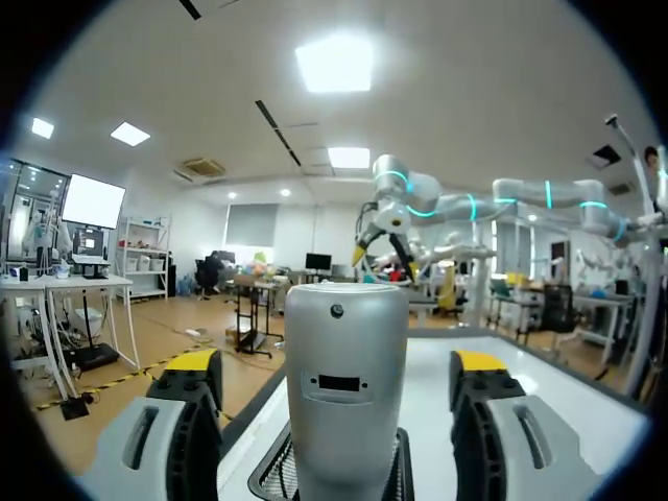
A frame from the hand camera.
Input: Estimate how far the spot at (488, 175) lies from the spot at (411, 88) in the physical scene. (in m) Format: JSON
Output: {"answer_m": 2.352}
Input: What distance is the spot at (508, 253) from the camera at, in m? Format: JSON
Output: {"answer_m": 3.992}
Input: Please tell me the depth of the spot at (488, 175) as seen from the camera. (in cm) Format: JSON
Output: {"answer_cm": 296.5}
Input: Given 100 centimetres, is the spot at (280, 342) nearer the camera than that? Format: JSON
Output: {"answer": false}
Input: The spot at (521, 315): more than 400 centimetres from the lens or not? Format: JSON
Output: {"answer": false}
